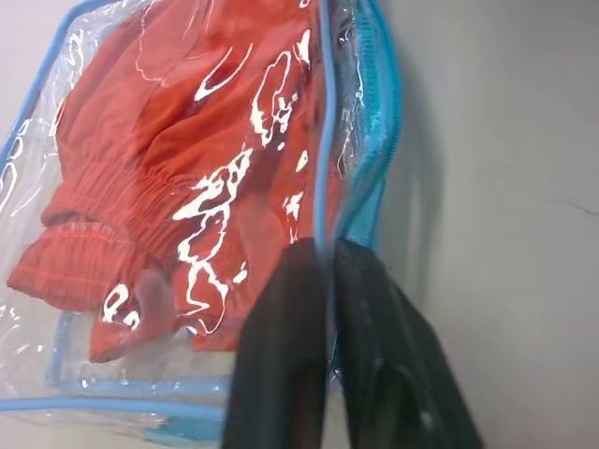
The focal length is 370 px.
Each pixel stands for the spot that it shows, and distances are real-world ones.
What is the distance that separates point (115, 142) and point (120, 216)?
0.124 feet

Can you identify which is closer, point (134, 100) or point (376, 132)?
point (376, 132)

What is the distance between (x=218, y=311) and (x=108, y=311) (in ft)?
0.173

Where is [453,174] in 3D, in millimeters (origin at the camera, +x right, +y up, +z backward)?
(63, 21, -151)

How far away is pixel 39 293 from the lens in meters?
0.158

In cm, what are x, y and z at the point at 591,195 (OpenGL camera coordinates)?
(10.2, 1.0, -12.7)

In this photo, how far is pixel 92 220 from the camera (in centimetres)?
15.6

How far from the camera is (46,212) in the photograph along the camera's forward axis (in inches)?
6.69

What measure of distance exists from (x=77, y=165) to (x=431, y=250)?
0.164m

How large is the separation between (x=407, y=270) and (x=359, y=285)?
0.080 m

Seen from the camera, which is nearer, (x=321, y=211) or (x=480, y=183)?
(x=321, y=211)

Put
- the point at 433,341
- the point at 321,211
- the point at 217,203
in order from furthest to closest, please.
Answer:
the point at 217,203 > the point at 321,211 > the point at 433,341

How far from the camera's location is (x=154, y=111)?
0.535ft

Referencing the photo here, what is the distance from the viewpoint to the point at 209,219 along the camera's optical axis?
0.136 metres

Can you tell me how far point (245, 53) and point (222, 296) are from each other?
0.101m

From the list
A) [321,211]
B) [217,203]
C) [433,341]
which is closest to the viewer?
[433,341]

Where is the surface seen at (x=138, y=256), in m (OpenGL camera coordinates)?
(-0.063, -0.012, -0.143)

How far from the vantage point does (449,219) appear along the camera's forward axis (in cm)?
14.6

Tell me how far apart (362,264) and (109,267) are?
0.113 meters

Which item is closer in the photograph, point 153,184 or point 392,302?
point 392,302

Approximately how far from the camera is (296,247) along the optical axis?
0.086 meters

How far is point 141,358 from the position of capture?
0.136 meters

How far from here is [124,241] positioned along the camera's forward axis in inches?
5.78
